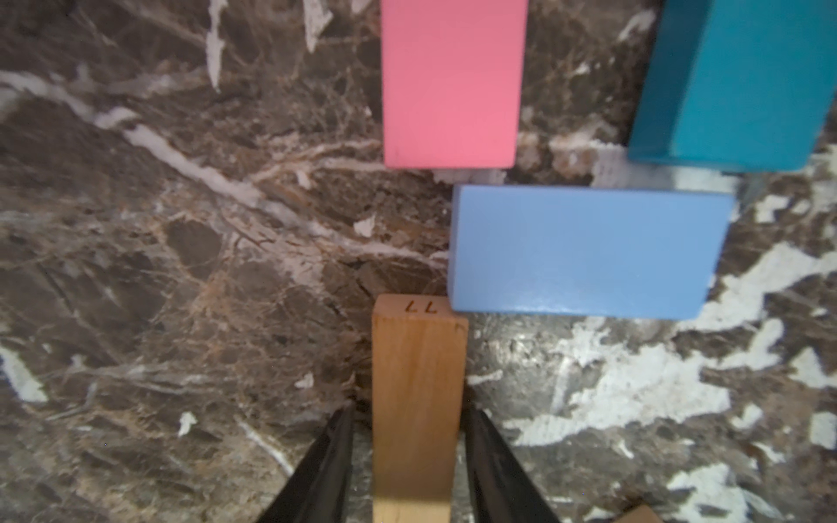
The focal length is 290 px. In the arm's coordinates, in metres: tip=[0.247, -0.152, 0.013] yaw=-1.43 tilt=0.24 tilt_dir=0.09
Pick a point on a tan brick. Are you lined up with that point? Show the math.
Tan brick: pixel (419, 408)
Where the gripper would land: (409, 425)
Error right in the image ≈ 0.003 m
Error up in the image ≈ 0.016 m
Image right, in the arm's axes = (cos(yaw), sin(yaw)) = (cos(-1.43), sin(-1.43)) = (0.140, -0.990)
Image up, in the arm's axes = (-sin(yaw), cos(yaw)) = (0.990, 0.140)
Move = error right * image right + error up * image up = 0.003 * (0.140, -0.990) + 0.016 * (0.990, 0.140) = (0.016, -0.001) m
Goal = tip + move = (0.247, -0.152) + (0.016, -0.001) = (0.263, -0.153) m
Length of the move = sqrt(0.016^2 + (-0.001)^2) = 0.016 m
Lined up (within 0.02 m)? 0.016 < 0.02, so yes
